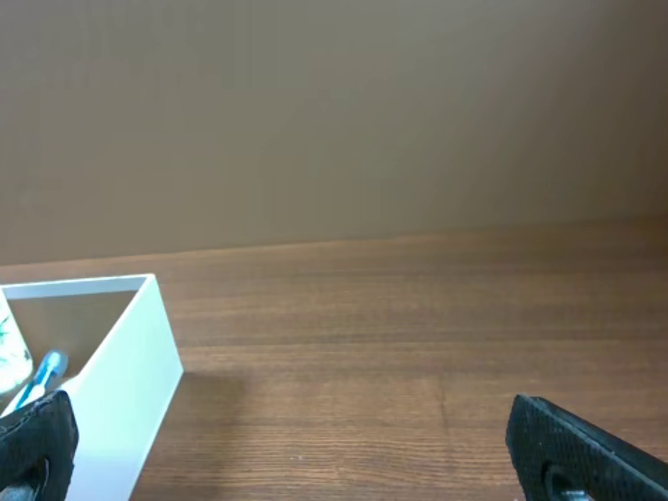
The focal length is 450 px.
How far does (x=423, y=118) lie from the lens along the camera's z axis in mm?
550

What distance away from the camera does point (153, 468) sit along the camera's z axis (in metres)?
0.31

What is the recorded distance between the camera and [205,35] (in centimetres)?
50.4

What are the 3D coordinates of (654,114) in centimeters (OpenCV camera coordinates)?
(37.3, -15.8, 54.8)

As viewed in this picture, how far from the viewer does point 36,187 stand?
1.951 feet

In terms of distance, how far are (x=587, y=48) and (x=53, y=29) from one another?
607mm

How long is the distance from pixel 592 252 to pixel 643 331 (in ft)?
0.50

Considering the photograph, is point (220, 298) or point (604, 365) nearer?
point (604, 365)

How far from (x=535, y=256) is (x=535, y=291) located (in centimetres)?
8.1

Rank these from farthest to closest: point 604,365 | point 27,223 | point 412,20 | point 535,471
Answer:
point 27,223 → point 412,20 → point 604,365 → point 535,471

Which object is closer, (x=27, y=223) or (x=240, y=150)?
(x=240, y=150)

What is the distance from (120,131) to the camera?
0.56 m

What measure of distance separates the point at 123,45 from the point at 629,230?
0.65 meters

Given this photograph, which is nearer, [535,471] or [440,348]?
[535,471]

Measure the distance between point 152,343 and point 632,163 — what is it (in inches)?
23.05

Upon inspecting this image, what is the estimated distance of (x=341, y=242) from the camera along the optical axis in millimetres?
620

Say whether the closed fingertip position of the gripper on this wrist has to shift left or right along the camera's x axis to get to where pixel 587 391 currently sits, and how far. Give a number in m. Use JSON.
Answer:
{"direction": "right", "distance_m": 0.194}

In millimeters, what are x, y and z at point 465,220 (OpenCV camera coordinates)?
(174, -40, 614)

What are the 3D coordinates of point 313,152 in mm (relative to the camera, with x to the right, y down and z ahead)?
(-26, -124, 570)

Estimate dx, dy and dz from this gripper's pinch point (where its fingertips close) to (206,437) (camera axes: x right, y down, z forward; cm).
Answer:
(-8.8, 10.5, 23.5)

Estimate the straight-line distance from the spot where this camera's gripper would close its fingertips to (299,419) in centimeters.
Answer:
26.4

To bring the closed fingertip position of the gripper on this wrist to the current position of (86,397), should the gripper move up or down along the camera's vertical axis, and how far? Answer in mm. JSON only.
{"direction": "down", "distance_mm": 50}

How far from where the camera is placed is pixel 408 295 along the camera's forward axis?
488mm

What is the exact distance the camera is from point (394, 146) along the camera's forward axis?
0.57 m

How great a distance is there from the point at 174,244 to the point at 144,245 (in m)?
0.05

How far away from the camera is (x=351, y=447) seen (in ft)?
1.03

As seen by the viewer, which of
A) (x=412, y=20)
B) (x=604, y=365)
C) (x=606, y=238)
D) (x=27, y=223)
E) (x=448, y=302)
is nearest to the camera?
(x=604, y=365)
